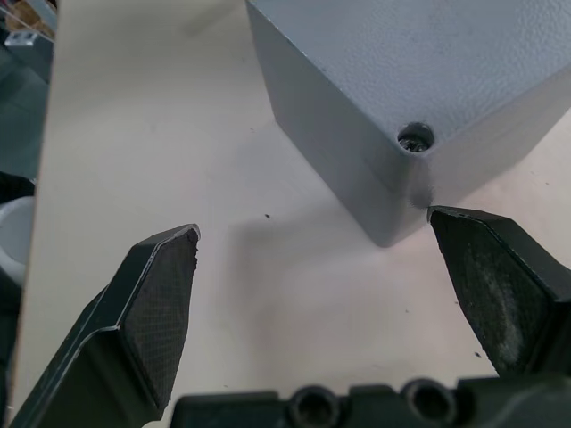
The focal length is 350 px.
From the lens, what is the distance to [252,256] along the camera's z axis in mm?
121

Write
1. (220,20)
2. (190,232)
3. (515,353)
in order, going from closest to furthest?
(515,353)
(190,232)
(220,20)

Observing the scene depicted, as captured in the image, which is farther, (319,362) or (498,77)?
(319,362)

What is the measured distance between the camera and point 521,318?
66 millimetres

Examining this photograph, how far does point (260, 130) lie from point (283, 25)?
2.38 inches

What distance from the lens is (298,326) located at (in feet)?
0.358

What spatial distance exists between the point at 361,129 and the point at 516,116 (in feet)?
0.122

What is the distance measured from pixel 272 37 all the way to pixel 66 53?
0.154m

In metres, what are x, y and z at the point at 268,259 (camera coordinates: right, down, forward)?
(-0.006, 0.016, 0.120)

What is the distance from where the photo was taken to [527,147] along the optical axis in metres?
0.111

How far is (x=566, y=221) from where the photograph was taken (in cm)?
11.3

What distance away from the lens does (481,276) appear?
7.8 centimetres

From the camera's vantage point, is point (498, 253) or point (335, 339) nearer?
point (498, 253)

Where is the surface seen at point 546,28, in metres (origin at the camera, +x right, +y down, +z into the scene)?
(0.058, -0.041, 0.077)

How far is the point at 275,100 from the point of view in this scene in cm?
12.4

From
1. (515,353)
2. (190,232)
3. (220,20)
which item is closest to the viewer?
(515,353)

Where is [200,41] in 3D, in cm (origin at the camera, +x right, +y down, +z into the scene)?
(-4.3, -8.5, 17.3)

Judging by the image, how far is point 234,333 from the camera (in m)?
0.110

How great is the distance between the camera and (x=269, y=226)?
4.97 inches

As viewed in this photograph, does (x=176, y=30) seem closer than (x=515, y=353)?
No

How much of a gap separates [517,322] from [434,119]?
0.043 metres

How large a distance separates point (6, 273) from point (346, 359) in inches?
10.00
